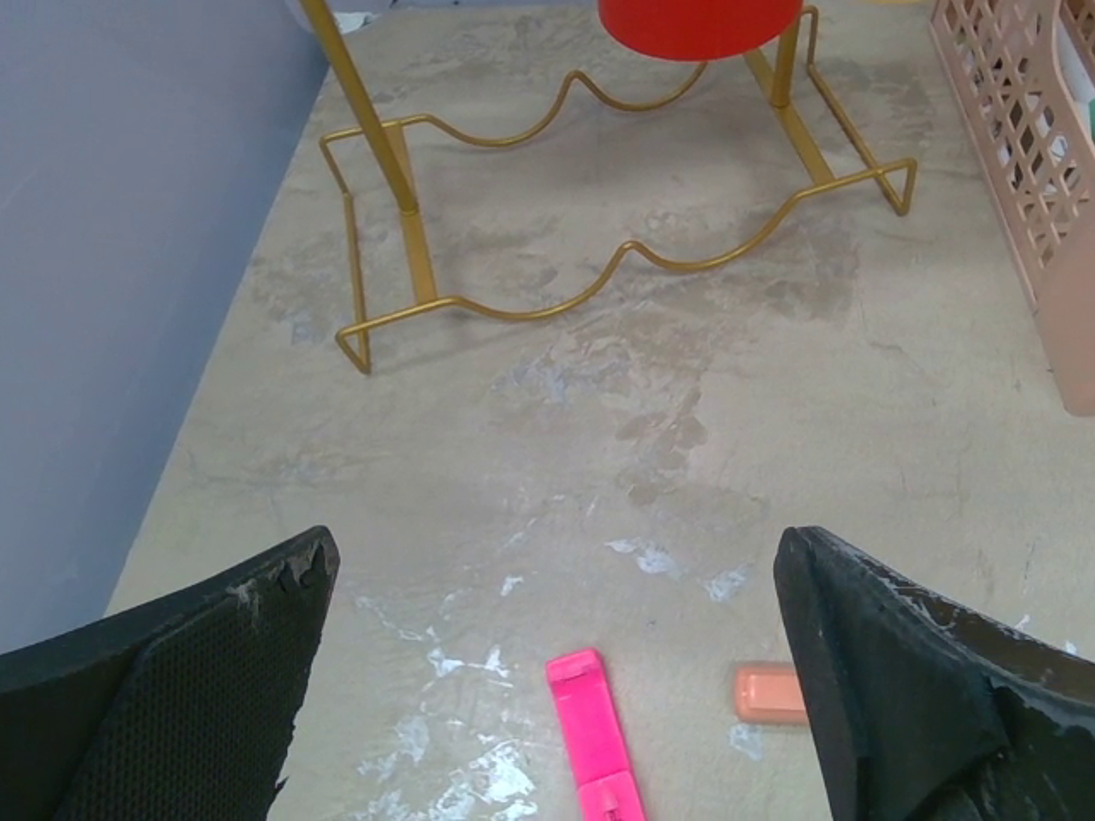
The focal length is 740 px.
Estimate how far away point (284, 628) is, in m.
0.12
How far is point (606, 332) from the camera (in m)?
0.43
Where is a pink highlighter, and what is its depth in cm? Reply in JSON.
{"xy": [601, 765], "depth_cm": 31.9}
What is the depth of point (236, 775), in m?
0.10
